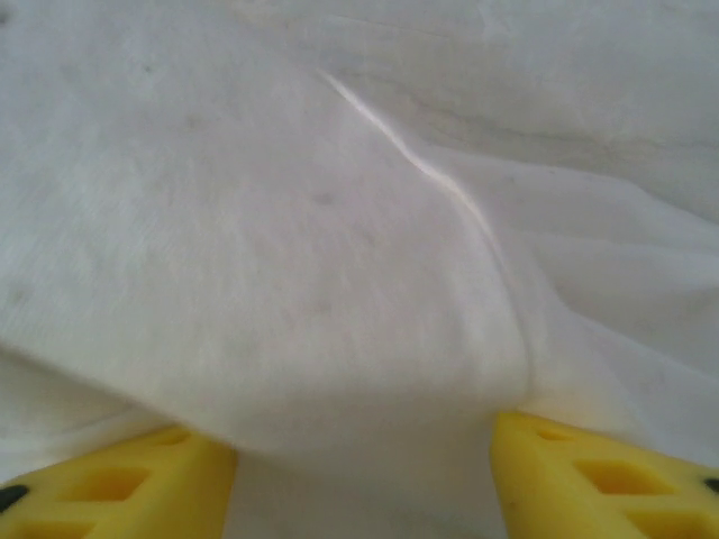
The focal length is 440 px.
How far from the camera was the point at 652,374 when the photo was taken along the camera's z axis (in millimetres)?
166

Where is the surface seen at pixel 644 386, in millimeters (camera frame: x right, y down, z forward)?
(108, 43, 164)

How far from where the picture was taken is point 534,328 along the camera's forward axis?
89mm

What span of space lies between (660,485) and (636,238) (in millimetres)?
165

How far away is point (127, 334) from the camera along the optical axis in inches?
2.96

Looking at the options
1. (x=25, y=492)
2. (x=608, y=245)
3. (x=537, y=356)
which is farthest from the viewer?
(x=608, y=245)

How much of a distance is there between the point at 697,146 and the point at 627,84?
50 mm

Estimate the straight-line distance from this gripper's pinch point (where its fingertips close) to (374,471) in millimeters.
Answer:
7

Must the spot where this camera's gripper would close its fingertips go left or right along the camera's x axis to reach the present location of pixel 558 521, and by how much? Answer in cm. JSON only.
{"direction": "right", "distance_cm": 2.8}

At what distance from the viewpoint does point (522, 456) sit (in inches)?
3.02

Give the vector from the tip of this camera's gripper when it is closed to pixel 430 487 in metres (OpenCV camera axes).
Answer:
(0.016, 0.014, 0.006)

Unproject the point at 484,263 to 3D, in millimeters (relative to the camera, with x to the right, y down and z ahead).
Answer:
(28, -2, 96)

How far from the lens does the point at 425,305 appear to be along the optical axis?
89 mm

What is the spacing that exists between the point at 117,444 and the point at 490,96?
10.05 inches

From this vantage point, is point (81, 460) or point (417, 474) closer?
point (81, 460)

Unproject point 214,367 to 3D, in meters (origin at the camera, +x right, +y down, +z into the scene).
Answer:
(-0.024, 0.017, 0.076)

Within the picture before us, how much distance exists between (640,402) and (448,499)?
0.337 ft

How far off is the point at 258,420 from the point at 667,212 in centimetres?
20.8

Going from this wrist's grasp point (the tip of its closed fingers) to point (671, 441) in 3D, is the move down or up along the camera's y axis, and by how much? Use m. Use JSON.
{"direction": "down", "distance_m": 0.025}

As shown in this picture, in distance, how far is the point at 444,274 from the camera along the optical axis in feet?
0.307

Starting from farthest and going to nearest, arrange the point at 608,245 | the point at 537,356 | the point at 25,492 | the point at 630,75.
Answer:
the point at 630,75, the point at 608,245, the point at 537,356, the point at 25,492

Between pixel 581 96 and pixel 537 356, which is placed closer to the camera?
pixel 537 356

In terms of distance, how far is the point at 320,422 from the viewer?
0.082 meters

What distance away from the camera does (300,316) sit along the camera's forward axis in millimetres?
82

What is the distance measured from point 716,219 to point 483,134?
11.7 cm

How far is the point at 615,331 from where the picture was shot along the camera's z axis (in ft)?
0.601

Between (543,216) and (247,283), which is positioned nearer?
(247,283)
